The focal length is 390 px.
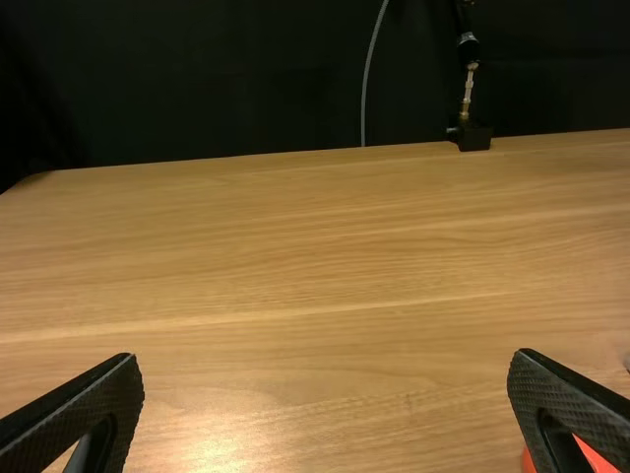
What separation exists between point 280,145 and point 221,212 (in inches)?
10.87

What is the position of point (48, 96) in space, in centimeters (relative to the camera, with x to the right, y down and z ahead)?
(-43.3, -22.2, 61.1)

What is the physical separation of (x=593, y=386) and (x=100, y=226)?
47.6 cm

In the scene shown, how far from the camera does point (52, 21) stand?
55.9cm

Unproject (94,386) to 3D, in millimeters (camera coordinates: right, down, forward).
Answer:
(-40, 27, 69)

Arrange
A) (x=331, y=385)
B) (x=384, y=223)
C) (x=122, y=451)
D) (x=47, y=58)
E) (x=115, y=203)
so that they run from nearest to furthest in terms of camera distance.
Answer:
1. (x=122, y=451)
2. (x=331, y=385)
3. (x=384, y=223)
4. (x=115, y=203)
5. (x=47, y=58)

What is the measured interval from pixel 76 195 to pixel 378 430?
0.48 meters

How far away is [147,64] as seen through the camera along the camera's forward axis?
1.967ft

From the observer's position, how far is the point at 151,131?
2.146 ft

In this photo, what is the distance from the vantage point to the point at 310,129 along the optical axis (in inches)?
26.70

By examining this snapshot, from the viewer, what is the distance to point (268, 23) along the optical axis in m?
0.59

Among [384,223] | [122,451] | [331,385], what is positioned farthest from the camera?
[384,223]

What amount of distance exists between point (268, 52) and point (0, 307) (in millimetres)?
489

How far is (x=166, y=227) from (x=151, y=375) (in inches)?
7.95

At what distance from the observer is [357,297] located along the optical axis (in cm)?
32.2

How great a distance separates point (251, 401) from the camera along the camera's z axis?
245 mm

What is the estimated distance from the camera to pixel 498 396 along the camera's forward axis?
0.787 feet

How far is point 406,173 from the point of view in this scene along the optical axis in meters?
0.51

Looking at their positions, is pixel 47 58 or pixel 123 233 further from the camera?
pixel 47 58

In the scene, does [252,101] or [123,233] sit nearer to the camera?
[123,233]

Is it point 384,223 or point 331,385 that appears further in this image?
point 384,223

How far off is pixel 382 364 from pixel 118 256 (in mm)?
281

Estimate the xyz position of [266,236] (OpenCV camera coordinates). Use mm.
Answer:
(-54, 1, 404)
